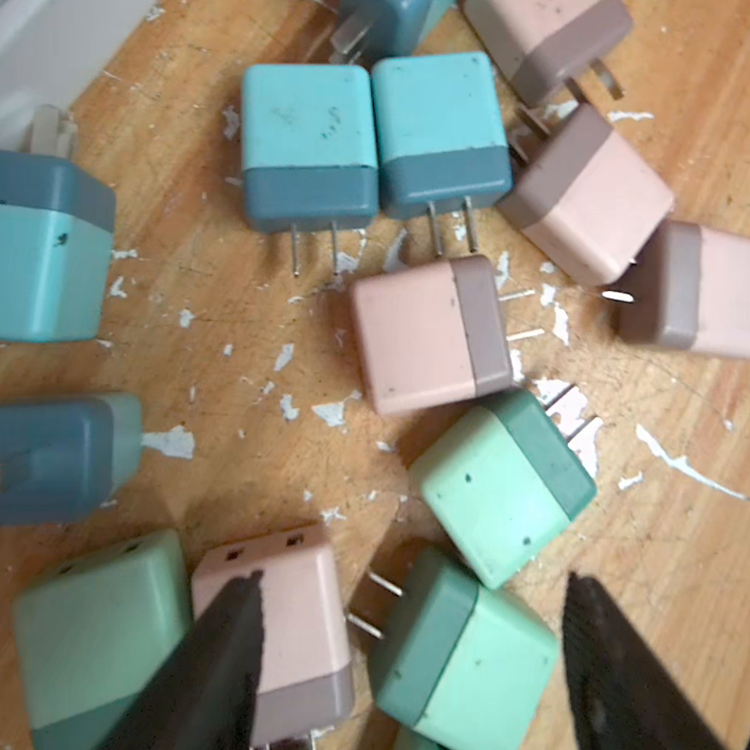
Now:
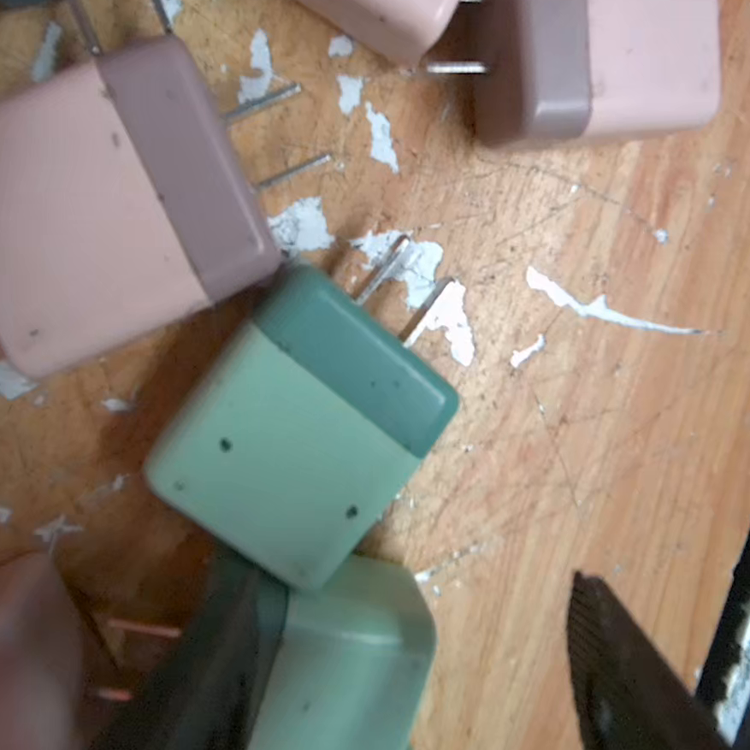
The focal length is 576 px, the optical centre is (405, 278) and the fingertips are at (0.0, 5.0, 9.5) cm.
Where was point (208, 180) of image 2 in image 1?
[489, 332]
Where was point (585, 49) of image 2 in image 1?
[696, 303]
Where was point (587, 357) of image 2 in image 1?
[669, 495]
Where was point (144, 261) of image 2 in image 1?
[450, 366]
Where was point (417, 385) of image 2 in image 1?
[576, 473]
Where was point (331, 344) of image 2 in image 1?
[533, 435]
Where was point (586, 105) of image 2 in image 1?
[693, 334]
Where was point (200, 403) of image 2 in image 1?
[457, 450]
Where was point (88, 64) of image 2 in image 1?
[445, 262]
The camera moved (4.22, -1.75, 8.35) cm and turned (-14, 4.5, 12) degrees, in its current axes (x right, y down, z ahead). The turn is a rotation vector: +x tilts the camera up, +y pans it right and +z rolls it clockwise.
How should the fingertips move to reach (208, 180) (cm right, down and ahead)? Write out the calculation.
Match in image 1: (489, 332)
Lens distortion: small
Corrected for the turn = (489, 332) rotated by (14, -4.5, -12) degrees = (439, 177)
Shift in x = 439 − 208 = 231 px
Pixels from centre = 439 − 405 = 34 px
Depth = (focal length × move right − pixels from centre × move ahead) / shift = (576 × 4.22 − 34 × 8.35) / 231 = (2430.72 − 283.9) / 231 = 2146.82 / 231 = 9.3 cm
Right of the camera = (x − centre x) × depth / focal length = (208 − 405) × 9.3 / 576 = -3.2 cm
Down from the camera = (y − centre y) × depth / focal length = (180 − 278) × 9.3 / 576 = -1.6 cm
From the fingertips = (right, down, depth) − fingertips = (-3.2, -1.6, 9.3) − (0.0, 5.0, 9.5) = (-3.2, -6.6, -0.2) cm
Would closing now pinch that exact spot? no
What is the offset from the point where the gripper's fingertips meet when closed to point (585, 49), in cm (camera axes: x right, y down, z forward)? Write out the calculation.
Match in image 1: (696, 303)
Lens distortion: small, but non-square pixels can throw off triangulation
Estimated depth ≈ 10.7 cm
Right of the camera ≈ 3.3 cm
Down from the camera ≈ -4.0 cm
From the fingertips = (right, down, depth) − fingertips = (3.3, -4.0, 10.7) − (0.0, 5.0, 9.5) = (3.3, -9.0, 1.2) cm
Would closing now pinch that exact spot? no
